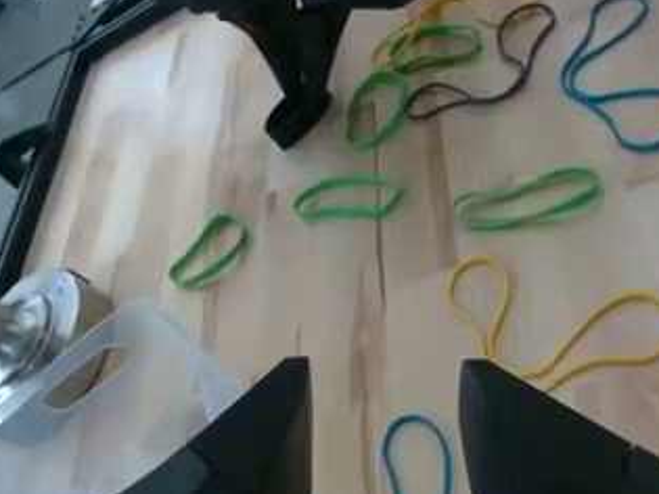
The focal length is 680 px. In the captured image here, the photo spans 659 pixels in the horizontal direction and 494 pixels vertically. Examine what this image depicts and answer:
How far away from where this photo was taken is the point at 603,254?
0.316 metres

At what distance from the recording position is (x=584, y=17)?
1.332ft

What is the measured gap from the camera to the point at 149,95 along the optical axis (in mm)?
657

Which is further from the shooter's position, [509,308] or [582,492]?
[509,308]

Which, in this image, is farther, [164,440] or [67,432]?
[67,432]

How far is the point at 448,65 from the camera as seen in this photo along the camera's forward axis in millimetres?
447

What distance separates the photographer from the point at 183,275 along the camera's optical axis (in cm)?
47.7

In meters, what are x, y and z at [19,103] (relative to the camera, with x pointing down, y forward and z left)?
(-0.687, 3.262, 1.489)

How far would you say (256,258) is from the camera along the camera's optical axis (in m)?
0.446

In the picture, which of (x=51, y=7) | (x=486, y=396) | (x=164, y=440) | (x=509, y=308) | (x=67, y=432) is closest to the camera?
(x=486, y=396)

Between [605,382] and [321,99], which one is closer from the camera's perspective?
[605,382]

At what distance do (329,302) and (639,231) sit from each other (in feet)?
0.550

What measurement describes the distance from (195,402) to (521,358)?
0.198 meters

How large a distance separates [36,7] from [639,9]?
414.3 centimetres

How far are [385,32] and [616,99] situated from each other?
0.649 ft

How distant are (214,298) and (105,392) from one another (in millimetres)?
100

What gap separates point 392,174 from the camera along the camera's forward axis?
42.1 cm

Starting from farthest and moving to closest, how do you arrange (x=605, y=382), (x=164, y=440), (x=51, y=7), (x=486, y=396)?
(x=51, y=7) → (x=164, y=440) → (x=605, y=382) → (x=486, y=396)

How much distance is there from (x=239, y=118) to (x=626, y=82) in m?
0.297

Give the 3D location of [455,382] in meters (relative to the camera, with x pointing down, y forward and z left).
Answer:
(0.065, 0.322, -0.060)

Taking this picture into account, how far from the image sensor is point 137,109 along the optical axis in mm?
654

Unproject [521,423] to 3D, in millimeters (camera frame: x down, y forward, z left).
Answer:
(21, 81, -23)

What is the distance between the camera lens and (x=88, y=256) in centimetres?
56.0
